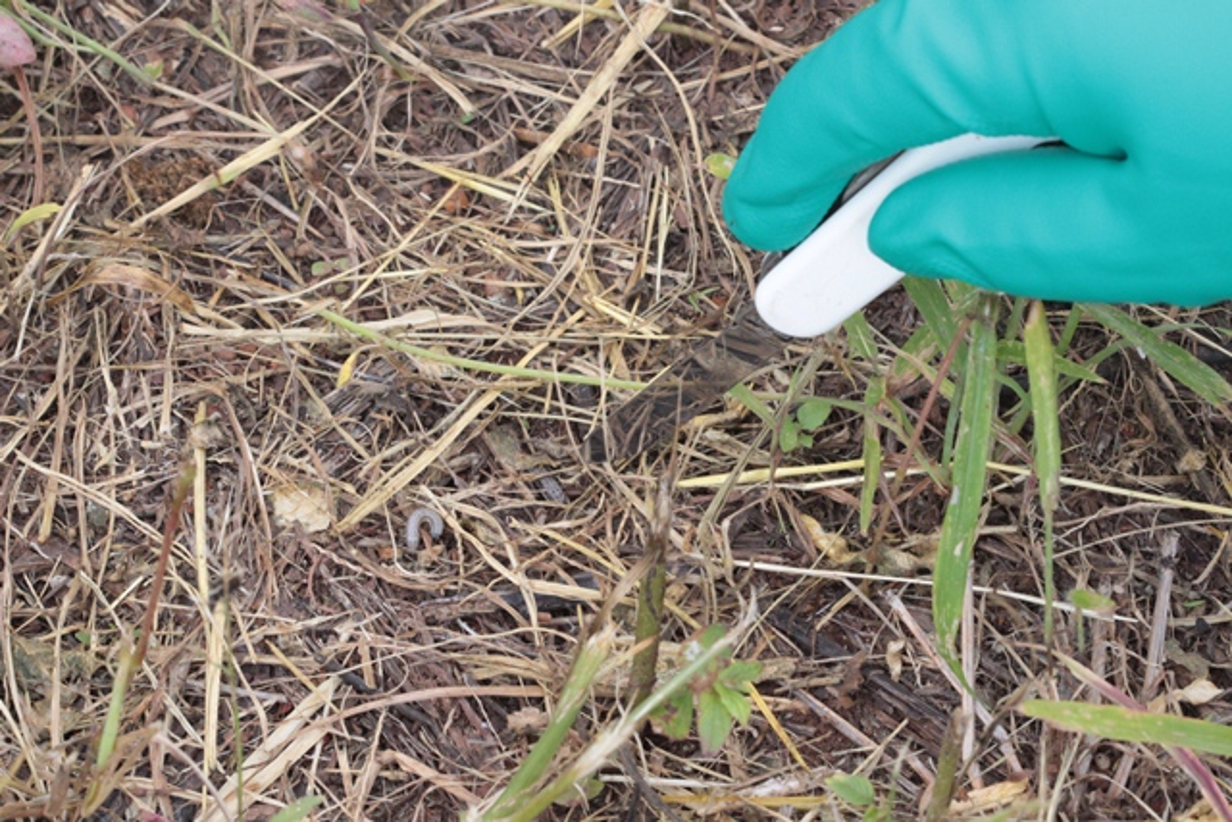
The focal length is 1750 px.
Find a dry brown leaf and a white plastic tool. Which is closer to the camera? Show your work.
Dry brown leaf: at (133, 282), depth ≈ 33.8 cm
White plastic tool: at (844, 247), depth ≈ 27.9 cm
Compare the depths: 27.9 < 33.8
Answer: white plastic tool
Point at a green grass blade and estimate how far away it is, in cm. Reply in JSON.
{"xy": [967, 482], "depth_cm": 27.8}
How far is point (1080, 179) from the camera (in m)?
0.266
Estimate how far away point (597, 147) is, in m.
0.361
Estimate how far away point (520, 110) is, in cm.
36.3
